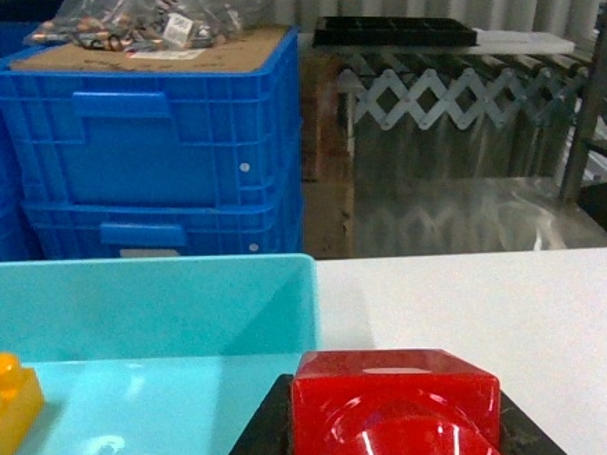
Query: In terms of distance from the camera, by what margin does the spot at x=415, y=97 exceed the spot at x=151, y=432?
Result: 45.0 inches
Query: Hey, which is nearer the camera, the spot at x=73, y=252 or the spot at x=119, y=369?
Result: The spot at x=119, y=369
Query: Is the spot at x=133, y=440 at less than 12 inches from the camera?
Result: No
Query: what depth is the spot at x=425, y=327 at
Result: 21.4 inches
Query: How much distance separates the camera from the spot at x=436, y=22?
Result: 71.4 inches
Query: How far apart, point to point, are the spot at x=73, y=252 and the spot at x=151, y=432?
Result: 15.1 inches
Query: How far apart are the spot at x=425, y=327 and the spot at x=133, y=440 in real space, point to point?
Result: 11.4 inches
